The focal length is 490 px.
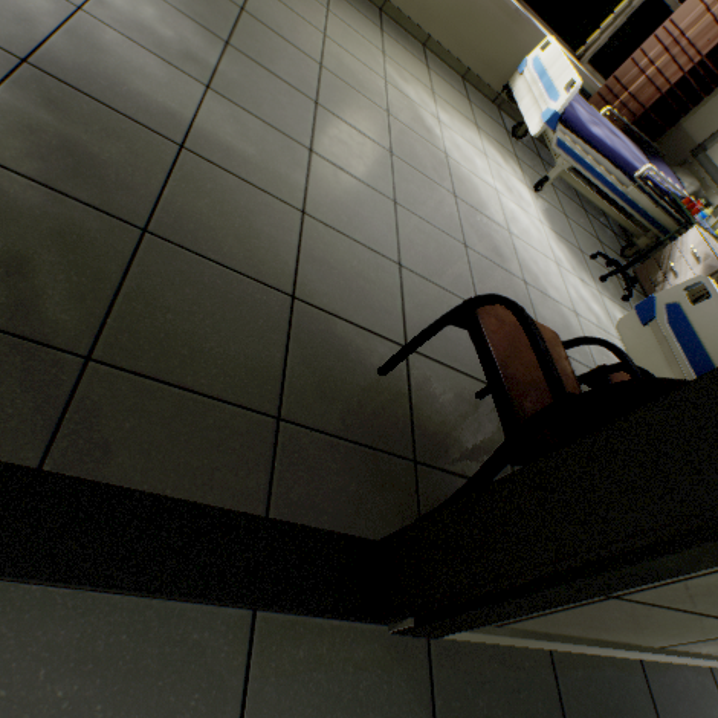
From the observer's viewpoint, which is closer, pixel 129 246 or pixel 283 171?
pixel 129 246

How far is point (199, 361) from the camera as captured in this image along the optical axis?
1376 millimetres

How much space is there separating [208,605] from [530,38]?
17.7 feet

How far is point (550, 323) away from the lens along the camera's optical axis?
2883 mm

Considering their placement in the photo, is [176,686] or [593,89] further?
[593,89]

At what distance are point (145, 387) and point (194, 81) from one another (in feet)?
5.00

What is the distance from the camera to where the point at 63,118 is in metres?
1.59

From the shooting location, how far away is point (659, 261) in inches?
164

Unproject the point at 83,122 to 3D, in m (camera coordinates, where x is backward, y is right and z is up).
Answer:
(-1.62, -0.88, 0.76)

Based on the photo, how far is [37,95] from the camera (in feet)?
5.17

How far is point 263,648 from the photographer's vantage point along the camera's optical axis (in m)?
1.07

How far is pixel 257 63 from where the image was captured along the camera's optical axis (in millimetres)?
2532

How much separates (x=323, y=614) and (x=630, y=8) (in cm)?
572

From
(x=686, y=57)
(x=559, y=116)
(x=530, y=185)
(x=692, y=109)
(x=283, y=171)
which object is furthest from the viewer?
(x=692, y=109)

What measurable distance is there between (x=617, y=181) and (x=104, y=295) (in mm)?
4195

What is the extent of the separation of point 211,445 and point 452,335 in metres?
1.27

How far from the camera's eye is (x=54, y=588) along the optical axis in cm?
93

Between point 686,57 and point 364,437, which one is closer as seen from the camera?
point 364,437

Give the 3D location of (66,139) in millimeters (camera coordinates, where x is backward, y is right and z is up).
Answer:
(-1544, -889, 669)

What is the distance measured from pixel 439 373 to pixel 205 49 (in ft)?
6.04

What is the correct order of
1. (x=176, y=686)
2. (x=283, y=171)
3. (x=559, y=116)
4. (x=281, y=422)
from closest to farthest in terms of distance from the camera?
(x=176, y=686) → (x=281, y=422) → (x=283, y=171) → (x=559, y=116)

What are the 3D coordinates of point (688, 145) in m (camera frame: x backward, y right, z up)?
(-5.04, 3.48, 2.25)

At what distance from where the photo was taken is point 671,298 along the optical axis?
231 centimetres
